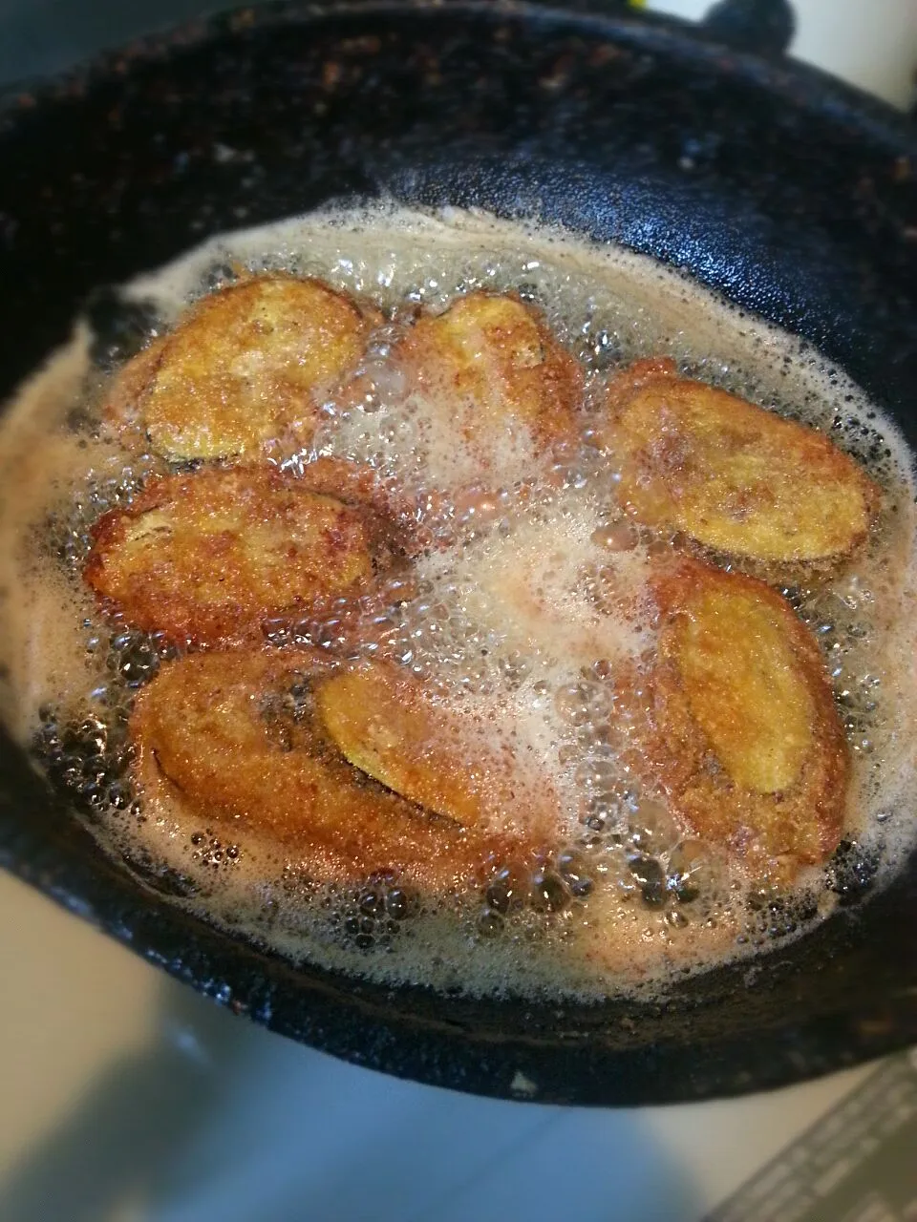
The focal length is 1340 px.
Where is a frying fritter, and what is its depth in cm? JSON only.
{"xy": [295, 773], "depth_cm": 29.4}
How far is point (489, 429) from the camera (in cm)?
33.9
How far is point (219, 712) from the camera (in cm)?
30.0
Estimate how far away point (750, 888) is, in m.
0.30
